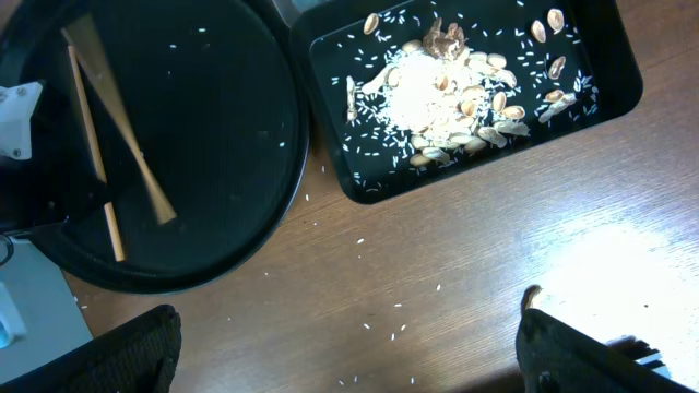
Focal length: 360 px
Operator: Which one's nearer to the gripper jaws — the black tray located at (601, 55) or the chopstick located at (93, 143)?
Robot: the black tray
